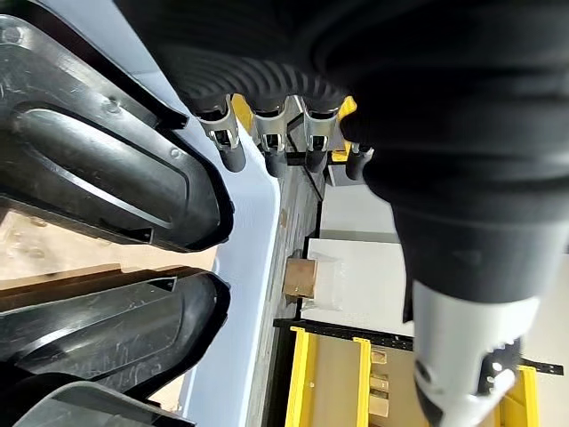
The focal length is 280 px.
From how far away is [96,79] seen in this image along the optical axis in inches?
10.05

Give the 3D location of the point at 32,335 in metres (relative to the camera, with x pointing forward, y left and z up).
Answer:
(0.223, 0.206, -0.085)

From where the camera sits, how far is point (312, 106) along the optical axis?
0.135 metres

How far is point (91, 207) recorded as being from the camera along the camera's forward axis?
0.255 m

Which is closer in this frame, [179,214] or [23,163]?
[23,163]

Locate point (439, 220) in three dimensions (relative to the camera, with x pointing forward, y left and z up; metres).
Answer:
(0.063, -0.033, 0.002)

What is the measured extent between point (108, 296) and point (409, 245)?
0.975ft

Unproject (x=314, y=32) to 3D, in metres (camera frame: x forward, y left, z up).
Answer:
(0.061, -0.005, 0.043)

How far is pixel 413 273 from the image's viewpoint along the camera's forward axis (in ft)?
0.250

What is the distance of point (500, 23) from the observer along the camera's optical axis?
0.154 ft

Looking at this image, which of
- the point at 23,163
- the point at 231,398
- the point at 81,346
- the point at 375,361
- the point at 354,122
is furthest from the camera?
the point at 375,361

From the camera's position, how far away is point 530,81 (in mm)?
49

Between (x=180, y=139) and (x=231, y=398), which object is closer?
(x=180, y=139)

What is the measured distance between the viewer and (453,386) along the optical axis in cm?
8.3

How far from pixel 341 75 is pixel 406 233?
1.66 inches

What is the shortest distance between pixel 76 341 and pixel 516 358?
0.318 m

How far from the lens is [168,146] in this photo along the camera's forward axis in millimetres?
333

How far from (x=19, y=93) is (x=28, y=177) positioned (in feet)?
0.209

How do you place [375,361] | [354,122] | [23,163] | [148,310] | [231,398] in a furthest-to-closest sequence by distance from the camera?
[375,361] > [231,398] > [148,310] > [23,163] > [354,122]

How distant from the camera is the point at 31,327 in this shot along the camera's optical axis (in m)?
0.222

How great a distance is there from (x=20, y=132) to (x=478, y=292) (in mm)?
304

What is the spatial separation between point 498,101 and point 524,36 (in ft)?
0.034

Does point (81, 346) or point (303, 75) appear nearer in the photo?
point (303, 75)
